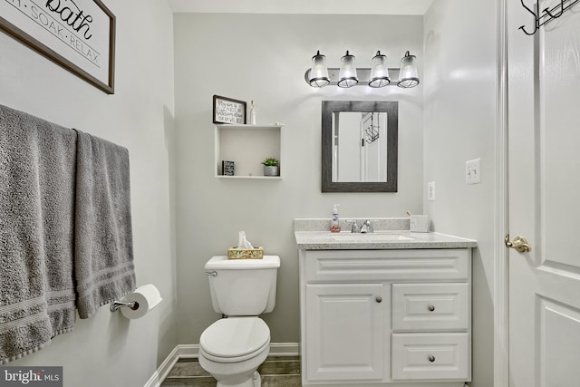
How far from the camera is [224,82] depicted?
209 centimetres

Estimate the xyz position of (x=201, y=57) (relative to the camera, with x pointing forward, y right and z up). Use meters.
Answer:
(2.09, -0.64, 0.98)

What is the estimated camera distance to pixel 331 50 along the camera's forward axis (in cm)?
212

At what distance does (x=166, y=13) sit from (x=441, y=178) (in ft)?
6.95

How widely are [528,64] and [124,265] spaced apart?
186 centimetres

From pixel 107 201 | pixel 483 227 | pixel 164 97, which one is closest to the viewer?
pixel 107 201

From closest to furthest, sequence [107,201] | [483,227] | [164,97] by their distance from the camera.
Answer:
1. [107,201]
2. [483,227]
3. [164,97]

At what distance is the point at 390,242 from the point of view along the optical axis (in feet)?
5.02

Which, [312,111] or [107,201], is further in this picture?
[312,111]

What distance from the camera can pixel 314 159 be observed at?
2.11 meters

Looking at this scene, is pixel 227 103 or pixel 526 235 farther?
pixel 227 103

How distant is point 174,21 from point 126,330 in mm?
2012

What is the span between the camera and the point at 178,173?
208cm

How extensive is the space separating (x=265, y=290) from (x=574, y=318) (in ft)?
4.69

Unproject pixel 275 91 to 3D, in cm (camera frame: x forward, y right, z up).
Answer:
(210, -11, 74)

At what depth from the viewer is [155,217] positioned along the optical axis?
1.74 metres

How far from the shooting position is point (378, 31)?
2.11 meters

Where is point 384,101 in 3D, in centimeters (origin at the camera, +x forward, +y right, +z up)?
(211, 69, 67)

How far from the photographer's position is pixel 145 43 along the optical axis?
5.36 ft

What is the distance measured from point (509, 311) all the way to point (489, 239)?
1.06 feet

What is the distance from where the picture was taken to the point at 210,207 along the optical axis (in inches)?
82.4
